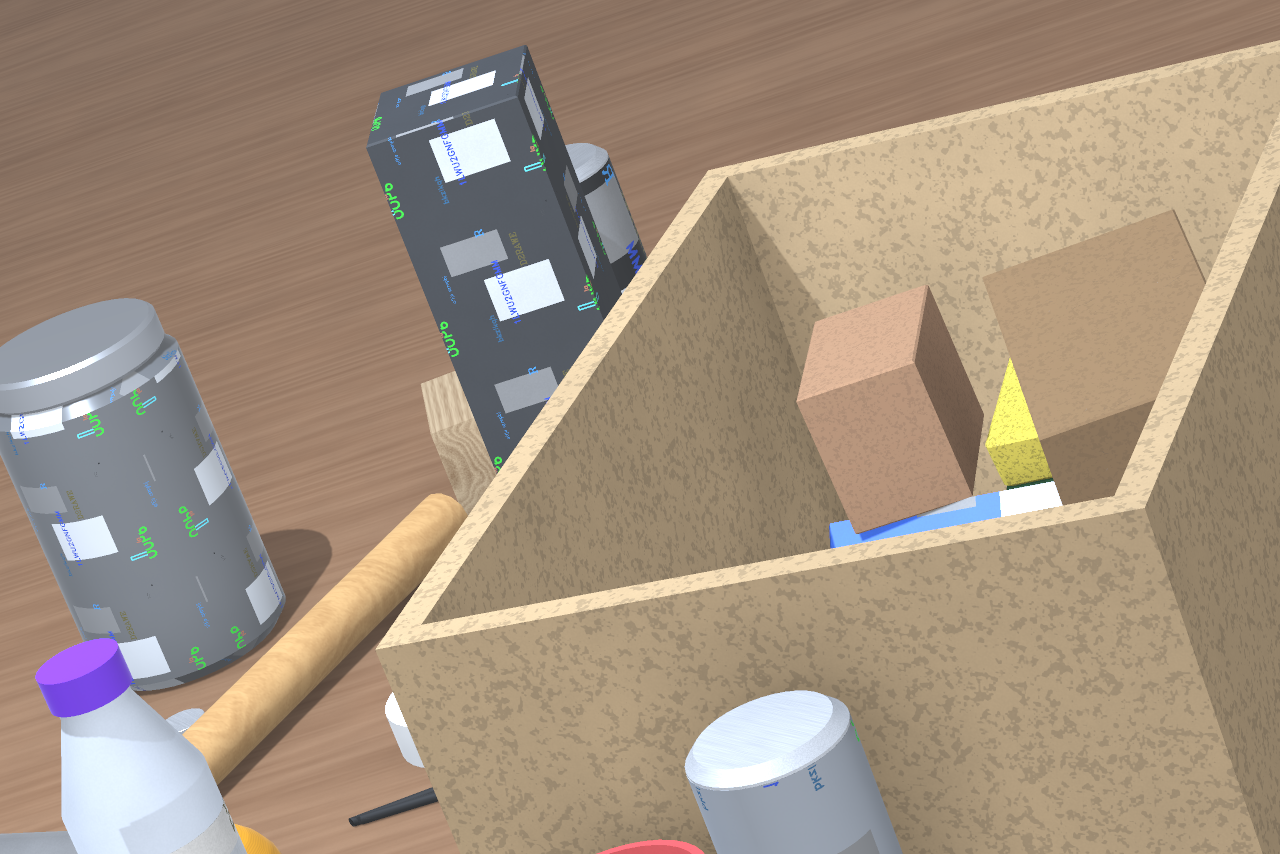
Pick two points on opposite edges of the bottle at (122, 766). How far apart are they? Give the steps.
Actual size: about 4.6 cm
Edge pixels: (62, 793), (185, 738)
Apparent size = sqrt((185 - 62)^2 + (793 - 738)^2) = 135 px
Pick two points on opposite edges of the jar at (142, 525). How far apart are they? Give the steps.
Actual size: about 16.8 cm
Edge pixels: (54, 317), (206, 674)
Apparent size = sqrt((206 - 54)^2 + (674 - 317)^2) = 388 px
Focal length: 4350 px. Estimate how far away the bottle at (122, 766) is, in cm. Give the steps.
Depth = focal length * actual size / apparent size = 4350 * 4.6 / 135 = 148.2 cm
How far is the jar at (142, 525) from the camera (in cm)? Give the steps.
Depth = focal length * actual size / apparent size = 4350 * 16.8 / 388 = 188.4 cm
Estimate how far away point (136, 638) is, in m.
1.86
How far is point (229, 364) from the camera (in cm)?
224.8
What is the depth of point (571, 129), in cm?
241.1
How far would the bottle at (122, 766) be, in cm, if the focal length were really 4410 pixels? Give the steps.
Depth = focal length * actual size / apparent size = 4410 * 4.6 / 135 = 150.3 cm
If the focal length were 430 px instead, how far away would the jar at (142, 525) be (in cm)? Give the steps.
Depth = focal length * actual size / apparent size = 430 * 16.8 / 388 = 18.6 cm
